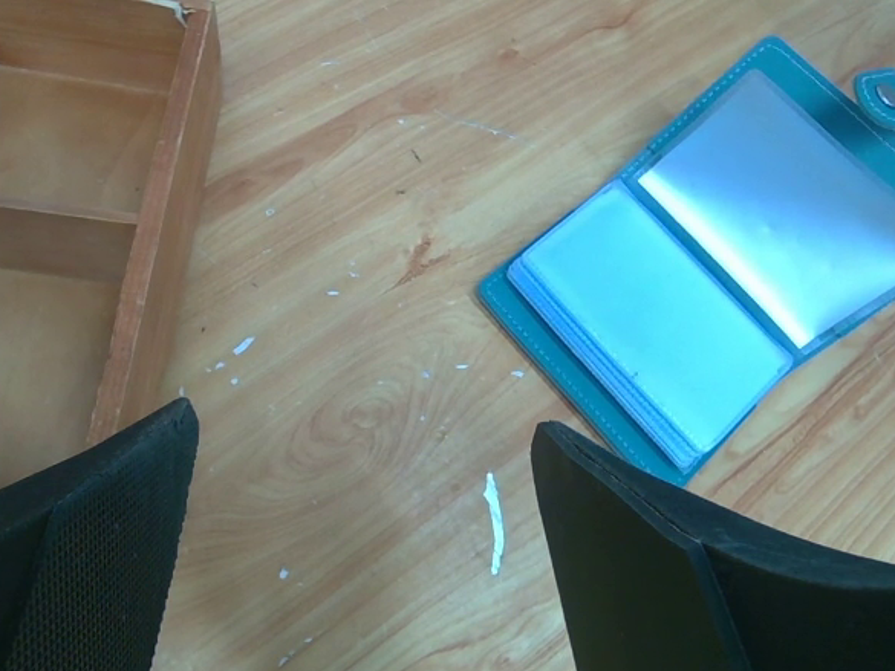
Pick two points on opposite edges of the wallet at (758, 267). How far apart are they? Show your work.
True size: about 10.1 cm
Endpoints: (652, 143), (827, 346)
Size in pixels = sqrt((827 - 652)^2 + (346 - 143)^2) = 268 px
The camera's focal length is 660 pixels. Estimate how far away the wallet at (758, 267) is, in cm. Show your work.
Depth = focal length * true size / size in pixels = 660 * 10.1 / 268 = 24.9 cm
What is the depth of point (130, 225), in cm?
18.9
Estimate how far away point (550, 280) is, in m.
0.242
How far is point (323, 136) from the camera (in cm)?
26.5
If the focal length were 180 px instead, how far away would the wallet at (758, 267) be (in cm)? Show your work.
Depth = focal length * true size / size in pixels = 180 * 10.1 / 268 = 6.8 cm
